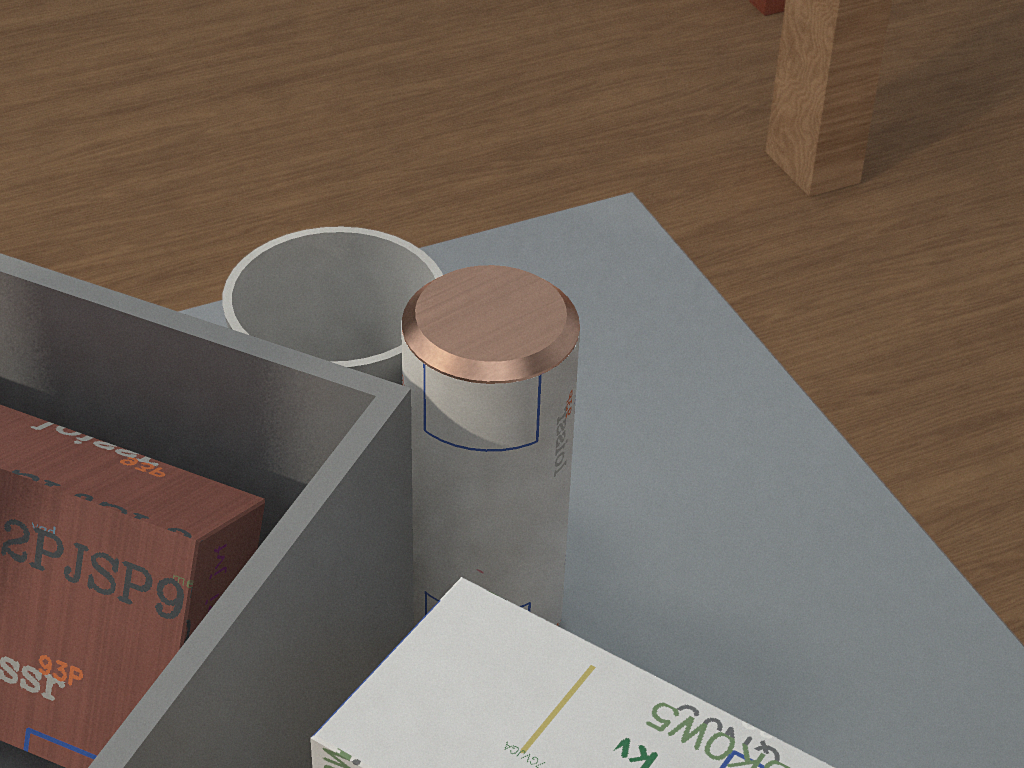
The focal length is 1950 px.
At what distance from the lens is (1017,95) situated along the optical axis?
2.160 m

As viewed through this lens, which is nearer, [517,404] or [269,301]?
[517,404]

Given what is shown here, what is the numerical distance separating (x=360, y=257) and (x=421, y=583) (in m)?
0.111

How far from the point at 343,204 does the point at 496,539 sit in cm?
140.2

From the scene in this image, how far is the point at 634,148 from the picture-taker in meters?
2.064

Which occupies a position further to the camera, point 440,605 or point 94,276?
point 94,276

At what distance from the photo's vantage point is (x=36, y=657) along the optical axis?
23.00 inches

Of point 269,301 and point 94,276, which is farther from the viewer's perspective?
point 94,276

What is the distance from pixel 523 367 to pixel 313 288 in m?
0.124

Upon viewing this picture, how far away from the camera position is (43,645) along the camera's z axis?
0.582 meters

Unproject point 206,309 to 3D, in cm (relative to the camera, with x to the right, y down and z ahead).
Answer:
(-12.3, -3.0, 78.6)

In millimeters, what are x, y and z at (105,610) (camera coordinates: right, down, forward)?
(-119, 66, 570)

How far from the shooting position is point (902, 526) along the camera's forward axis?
70.4 centimetres

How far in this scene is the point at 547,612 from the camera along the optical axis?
640mm

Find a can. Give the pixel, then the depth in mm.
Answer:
[491, 434], 574 mm

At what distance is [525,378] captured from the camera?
562 millimetres

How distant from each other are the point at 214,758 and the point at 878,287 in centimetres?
145.9

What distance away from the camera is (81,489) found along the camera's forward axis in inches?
22.41
